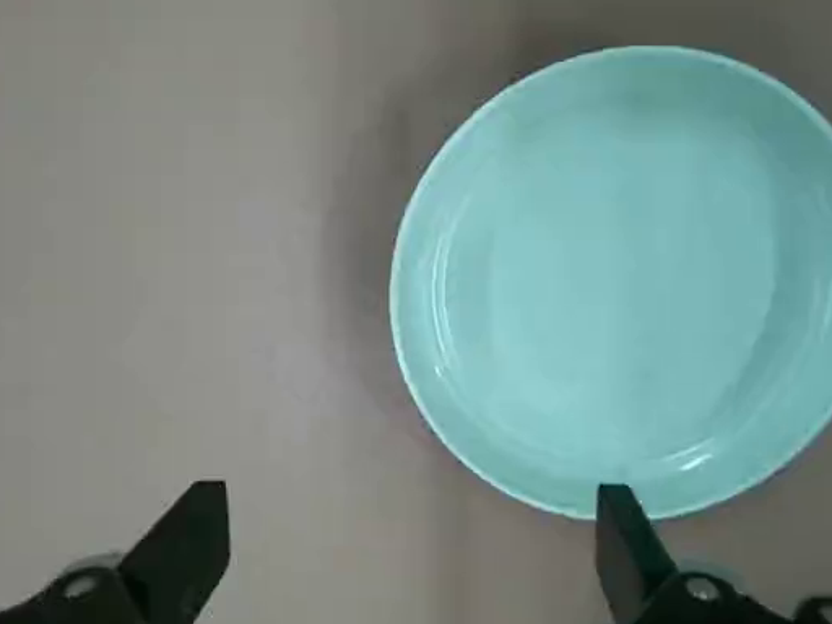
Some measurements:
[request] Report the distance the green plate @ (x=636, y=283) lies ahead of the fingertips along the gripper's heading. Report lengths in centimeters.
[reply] About 12.6 cm along the axis.
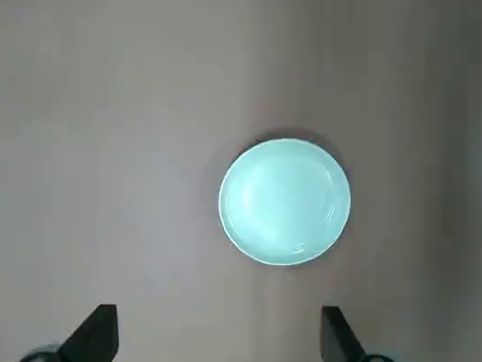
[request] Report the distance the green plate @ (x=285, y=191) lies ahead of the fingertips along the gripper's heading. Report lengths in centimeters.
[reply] About 39.2 cm along the axis.
